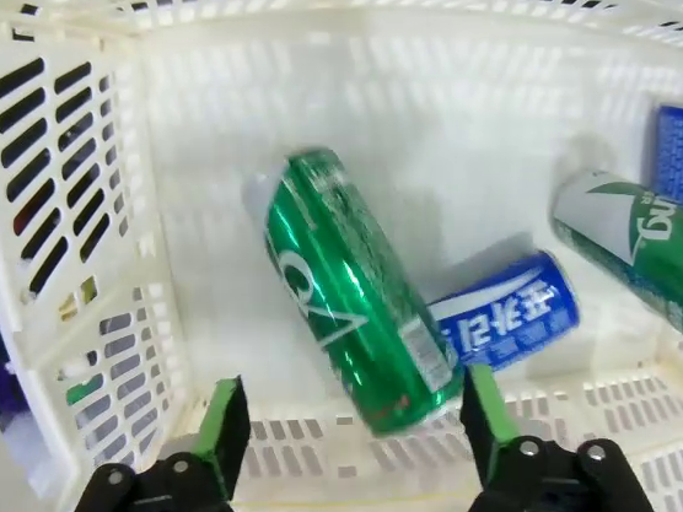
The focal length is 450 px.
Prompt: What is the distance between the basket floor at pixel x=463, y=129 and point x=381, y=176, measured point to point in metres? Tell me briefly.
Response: 0.053 m

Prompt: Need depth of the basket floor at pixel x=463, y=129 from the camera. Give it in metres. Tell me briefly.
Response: Around 0.233 m.

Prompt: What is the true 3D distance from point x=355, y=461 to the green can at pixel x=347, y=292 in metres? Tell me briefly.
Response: It's about 0.113 m.

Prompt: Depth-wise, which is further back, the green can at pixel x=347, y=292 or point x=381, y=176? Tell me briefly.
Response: Point x=381, y=176 is the more distant one.

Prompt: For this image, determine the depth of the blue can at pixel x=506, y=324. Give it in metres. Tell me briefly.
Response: Roughly 0.219 m from the viewpoint.

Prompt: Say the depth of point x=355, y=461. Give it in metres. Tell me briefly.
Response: Approximately 0.232 m.

